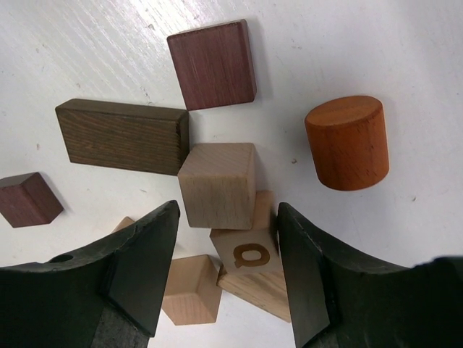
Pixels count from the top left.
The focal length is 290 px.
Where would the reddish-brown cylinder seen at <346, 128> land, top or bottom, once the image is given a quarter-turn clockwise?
bottom
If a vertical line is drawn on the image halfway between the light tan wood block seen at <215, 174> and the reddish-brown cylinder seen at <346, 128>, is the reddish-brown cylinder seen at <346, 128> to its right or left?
right
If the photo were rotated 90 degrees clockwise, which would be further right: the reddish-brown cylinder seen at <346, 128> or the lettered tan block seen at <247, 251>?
the reddish-brown cylinder
